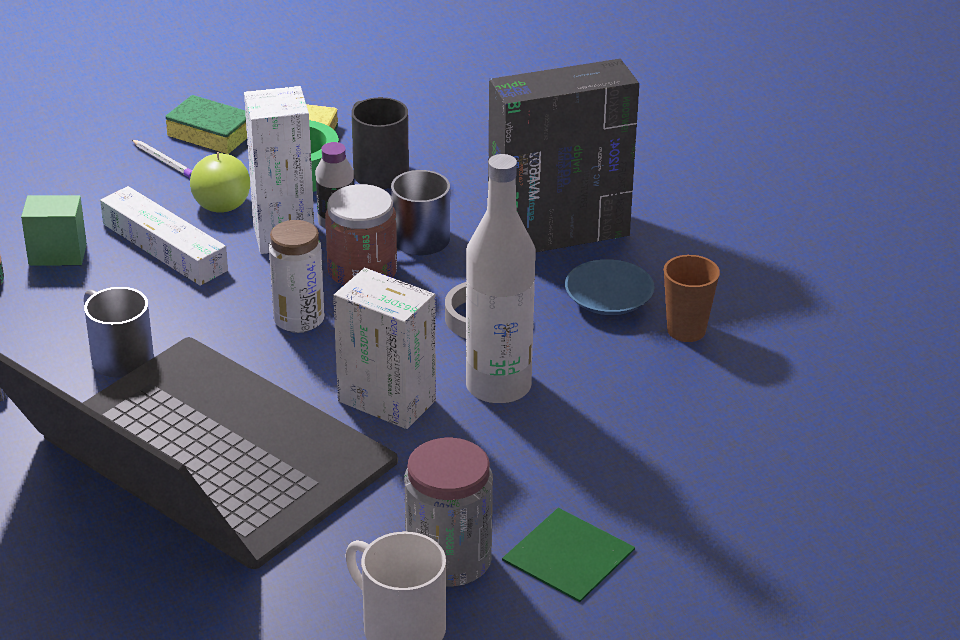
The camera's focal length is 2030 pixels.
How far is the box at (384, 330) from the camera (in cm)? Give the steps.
Physical size ~ 16.5 cm
Edge pixels: (384, 275), (384, 419)
Size in the image = 419 - 275 = 144 px
Depth = focal length * physical size / size in the image = 2030 * 16.5 / 144 = 232.6 cm
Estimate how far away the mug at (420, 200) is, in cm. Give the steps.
Physical size ~ 10.8 cm
Edge pixels: (420, 170), (420, 254)
Size in the image = 254 - 170 = 84 px
Depth = focal length * physical size / size in the image = 2030 * 10.8 / 84 = 261.0 cm
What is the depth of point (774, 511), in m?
2.175
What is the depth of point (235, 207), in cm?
260.8
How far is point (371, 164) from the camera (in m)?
2.650
